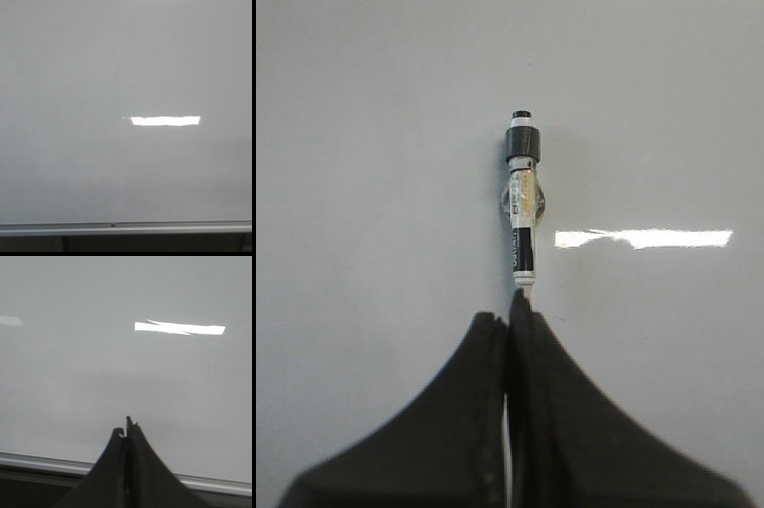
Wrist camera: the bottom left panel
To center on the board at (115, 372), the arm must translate left.
